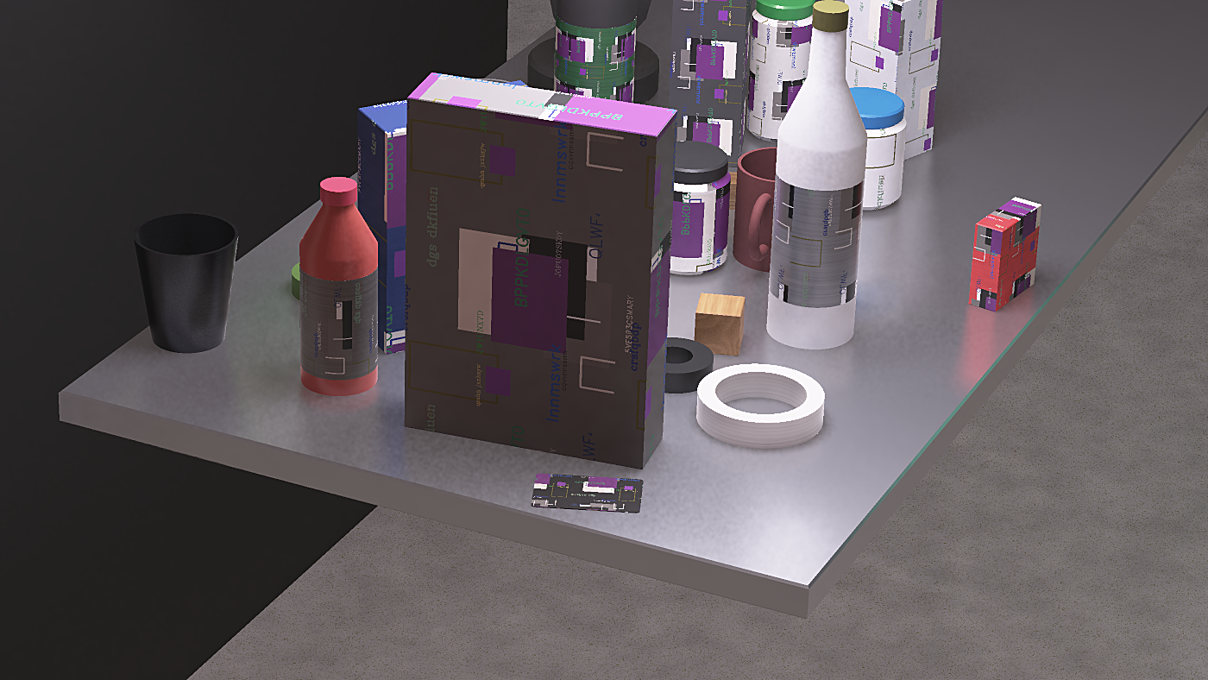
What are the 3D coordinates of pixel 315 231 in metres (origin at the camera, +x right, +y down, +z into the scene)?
(-0.236, -0.089, 2.878)

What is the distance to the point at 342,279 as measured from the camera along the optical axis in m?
2.88

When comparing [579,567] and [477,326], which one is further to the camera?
[579,567]

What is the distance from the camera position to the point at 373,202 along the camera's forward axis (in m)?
2.96

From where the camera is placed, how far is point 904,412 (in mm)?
2932

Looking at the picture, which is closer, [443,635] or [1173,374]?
[443,635]

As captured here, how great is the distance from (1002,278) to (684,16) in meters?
0.43

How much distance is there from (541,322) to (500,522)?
0.535 ft

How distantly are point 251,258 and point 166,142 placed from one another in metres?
0.47

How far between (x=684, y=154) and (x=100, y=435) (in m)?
0.79

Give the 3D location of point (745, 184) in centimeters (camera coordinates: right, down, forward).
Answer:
(12.6, -13.9, 314.5)

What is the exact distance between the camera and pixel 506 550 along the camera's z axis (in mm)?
4171

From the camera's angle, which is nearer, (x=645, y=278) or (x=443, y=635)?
(x=645, y=278)

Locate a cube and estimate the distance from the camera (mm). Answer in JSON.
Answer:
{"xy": [720, 323], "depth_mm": 3002}

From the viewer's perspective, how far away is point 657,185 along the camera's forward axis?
2.72 meters

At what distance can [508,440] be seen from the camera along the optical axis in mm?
2855

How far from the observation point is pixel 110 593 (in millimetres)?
3690

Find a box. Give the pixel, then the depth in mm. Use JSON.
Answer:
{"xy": [1004, 254], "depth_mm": 3088}

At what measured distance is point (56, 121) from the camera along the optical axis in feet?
11.11
